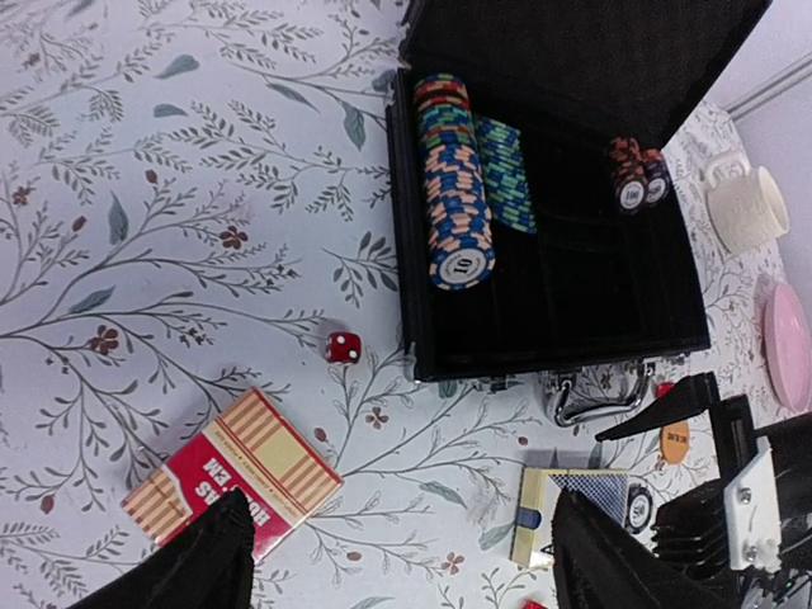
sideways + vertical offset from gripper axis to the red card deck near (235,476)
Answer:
To center the red card deck near (235,476) on the tool axis, the gripper moves 7.8 centimeters to the left and 6.4 centimeters down.
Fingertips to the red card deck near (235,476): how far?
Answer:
Around 11.9 centimeters to the red card deck near (235,476).
